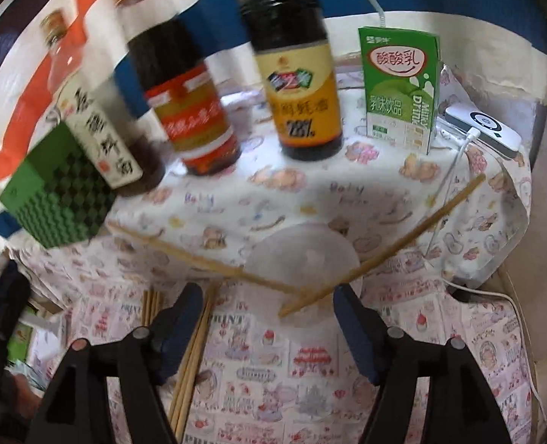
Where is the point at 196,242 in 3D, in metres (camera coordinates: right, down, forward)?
(-0.086, 0.023, 0.249)

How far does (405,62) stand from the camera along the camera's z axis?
0.123m

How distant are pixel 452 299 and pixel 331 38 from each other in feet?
0.975

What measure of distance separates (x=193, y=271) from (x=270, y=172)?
0.605 feet

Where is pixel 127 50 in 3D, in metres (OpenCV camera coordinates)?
(-0.124, -0.149, 0.127)

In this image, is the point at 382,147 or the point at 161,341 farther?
the point at 382,147

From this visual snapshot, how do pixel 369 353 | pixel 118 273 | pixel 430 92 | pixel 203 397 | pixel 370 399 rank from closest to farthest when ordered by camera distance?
1. pixel 369 353
2. pixel 430 92
3. pixel 370 399
4. pixel 203 397
5. pixel 118 273

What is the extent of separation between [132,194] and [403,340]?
0.913 ft

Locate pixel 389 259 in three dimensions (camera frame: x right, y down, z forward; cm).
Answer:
(14.6, 4.7, 26.5)

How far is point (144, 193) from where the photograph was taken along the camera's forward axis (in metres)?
0.232

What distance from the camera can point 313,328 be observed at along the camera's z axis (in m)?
0.148

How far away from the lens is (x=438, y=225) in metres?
0.225

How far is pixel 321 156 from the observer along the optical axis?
0.610ft

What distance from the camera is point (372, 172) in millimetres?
177

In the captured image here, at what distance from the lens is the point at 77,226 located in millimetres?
196

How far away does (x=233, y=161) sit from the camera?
0.716 ft

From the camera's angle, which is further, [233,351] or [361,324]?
[233,351]

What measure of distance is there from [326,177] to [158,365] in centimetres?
17.1

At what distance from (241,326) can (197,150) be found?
20.1cm

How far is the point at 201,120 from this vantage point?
176 mm

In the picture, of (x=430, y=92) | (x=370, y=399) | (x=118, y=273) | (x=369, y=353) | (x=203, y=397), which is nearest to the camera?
(x=369, y=353)

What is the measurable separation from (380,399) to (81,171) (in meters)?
0.309

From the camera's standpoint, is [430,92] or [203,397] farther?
[203,397]
